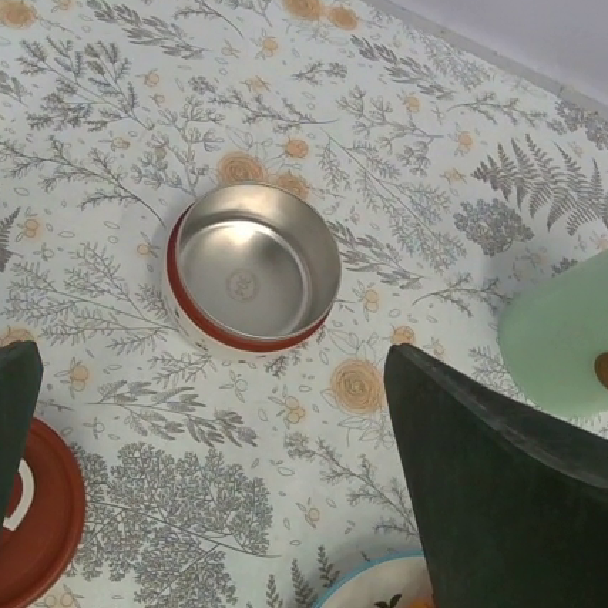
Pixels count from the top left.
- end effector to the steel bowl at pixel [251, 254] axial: 8 inches
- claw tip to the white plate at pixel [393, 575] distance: 12 inches
